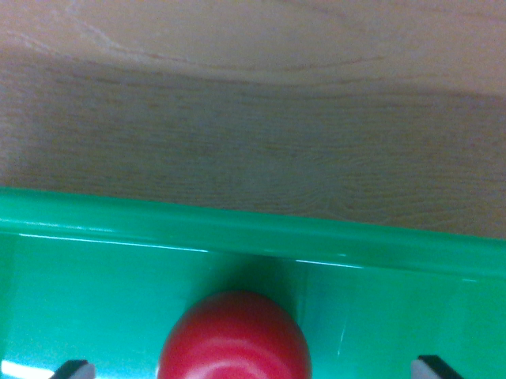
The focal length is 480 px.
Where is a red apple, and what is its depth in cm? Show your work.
Location: (236, 335)
Edges: (169, 335), (302, 335)
Apparent size = 302 − 169 = 133 px
Physical size ≈ 6.7 cm
Depth = focal length × physical size / apparent size = 480 × 6.7 / 133 = 24.2 cm
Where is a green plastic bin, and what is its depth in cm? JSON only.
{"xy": [100, 274], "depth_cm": 28.5}
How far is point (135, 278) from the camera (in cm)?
28.5
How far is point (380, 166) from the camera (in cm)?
28.6
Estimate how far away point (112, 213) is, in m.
0.16
